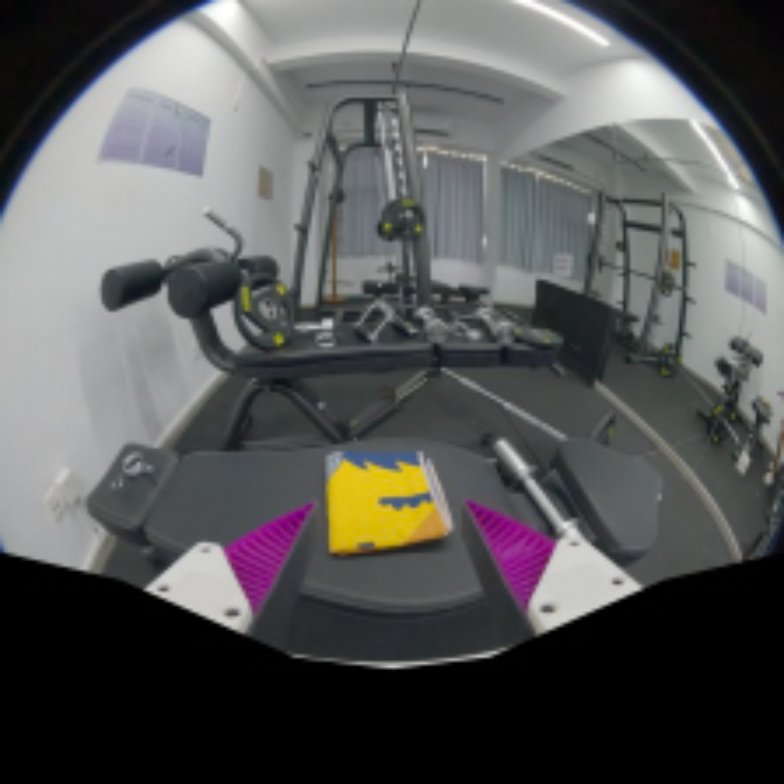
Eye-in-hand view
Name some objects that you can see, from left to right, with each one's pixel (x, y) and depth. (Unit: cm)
- black weight plate: [264, 313]; 90.9 cm
- grey curtain: [365, 169]; 371.9 cm
- yellow and blue towel: [372, 498]; 46.4 cm
- black weight plate: [404, 218]; 191.0 cm
- chrome dumbbell: [435, 330]; 98.9 cm
- grey curtain: [453, 187]; 403.9 cm
- black weight bench: [474, 295]; 297.2 cm
- chrome dumbbell: [502, 330]; 99.3 cm
- black weight plate: [537, 337]; 101.0 cm
- grey curtain: [544, 218]; 424.2 cm
- wall poster: [561, 264]; 251.0 cm
- black flat panel: [586, 327]; 223.8 cm

